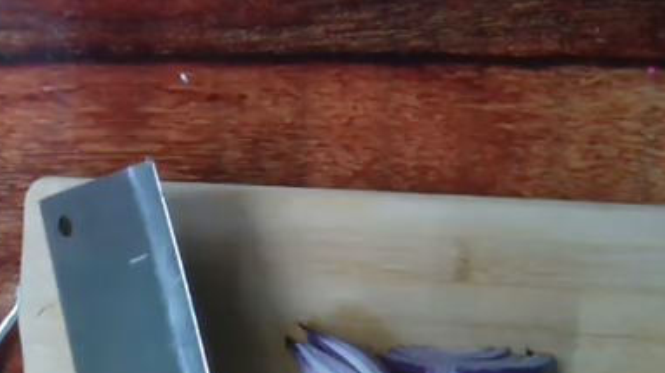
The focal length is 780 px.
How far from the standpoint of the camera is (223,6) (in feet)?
1.240

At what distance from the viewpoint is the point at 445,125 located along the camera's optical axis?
1.241ft

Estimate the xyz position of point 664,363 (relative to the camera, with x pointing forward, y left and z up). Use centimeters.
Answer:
(36.0, -14.5, -7.8)

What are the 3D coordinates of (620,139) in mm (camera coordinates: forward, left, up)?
(380, -133, 21)

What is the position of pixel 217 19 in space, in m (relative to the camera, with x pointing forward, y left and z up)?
(0.378, 0.055, 0.081)

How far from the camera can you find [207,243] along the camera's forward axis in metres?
0.358

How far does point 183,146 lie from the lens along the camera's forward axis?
37.5 centimetres

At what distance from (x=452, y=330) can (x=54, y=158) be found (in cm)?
20.5

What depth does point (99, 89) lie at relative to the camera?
1.230 ft

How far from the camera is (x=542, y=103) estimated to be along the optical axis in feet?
1.246

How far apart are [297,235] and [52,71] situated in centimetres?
14.5

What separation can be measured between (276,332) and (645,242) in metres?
0.168

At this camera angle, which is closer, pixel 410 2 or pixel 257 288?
pixel 257 288

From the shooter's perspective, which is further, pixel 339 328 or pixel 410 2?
pixel 410 2

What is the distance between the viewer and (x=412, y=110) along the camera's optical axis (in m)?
0.378

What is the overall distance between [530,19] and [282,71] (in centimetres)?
11.8

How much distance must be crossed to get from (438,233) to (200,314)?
115 millimetres

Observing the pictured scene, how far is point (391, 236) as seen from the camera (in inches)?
14.15

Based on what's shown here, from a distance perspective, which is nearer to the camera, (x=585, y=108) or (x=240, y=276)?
(x=240, y=276)

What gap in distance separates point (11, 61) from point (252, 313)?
0.171 m

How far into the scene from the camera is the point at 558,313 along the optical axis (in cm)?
35.9
